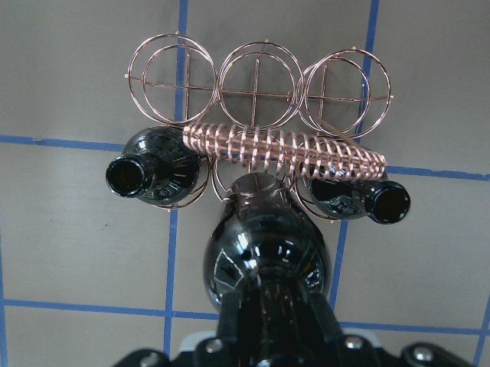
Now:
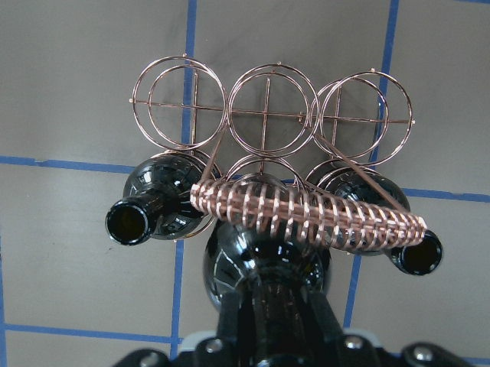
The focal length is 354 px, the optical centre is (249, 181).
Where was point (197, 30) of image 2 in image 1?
[189, 12]
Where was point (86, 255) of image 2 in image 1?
[82, 231]
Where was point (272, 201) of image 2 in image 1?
[253, 138]
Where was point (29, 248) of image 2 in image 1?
[27, 224]
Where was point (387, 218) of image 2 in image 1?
[352, 154]
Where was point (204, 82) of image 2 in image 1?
[196, 63]
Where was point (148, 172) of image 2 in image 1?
[143, 141]
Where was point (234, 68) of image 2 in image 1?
[225, 49]
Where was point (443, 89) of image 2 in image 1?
[423, 70]
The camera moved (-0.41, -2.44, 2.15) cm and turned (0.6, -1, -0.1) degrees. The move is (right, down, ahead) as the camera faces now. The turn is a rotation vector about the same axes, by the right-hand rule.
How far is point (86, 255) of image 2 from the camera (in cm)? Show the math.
Same point in image 1: (82, 231)
Lens distortion: small
With the camera's turn undone = (82, 231) rotated by (-0.6, 1, 0.1) degrees = (89, 234)
Disparity in y = 234 - 255 = -21 px
Pixels from centre = 234 - 181 = 53 px
Depth = (focal length * move down - pixels from centre * move ahead) / disparity = (354 * (-2.44) - 53 * 2.15) / (-21) = (-863.76 - 113.95) / (-21) = -977.71 / (-21) = 46.6 cm
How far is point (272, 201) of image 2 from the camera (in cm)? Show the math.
Same point in image 1: (253, 138)
Lens distortion: small
With the camera's turn undone = (253, 138) rotated by (-0.6, 1, 0.1) degrees = (259, 142)
Disparity in y = 142 - 201 = -59 px
Pixels from centre = 142 - 181 = -39 px
Depth = (focal length * move down - pixels from centre * move ahead) / disparity = (354 * (-2.44) - (-39) * 2.15) / (-59) = (-863.76 - (-83.85)) / (-59) = -779.91 / (-59) = 13.2 cm
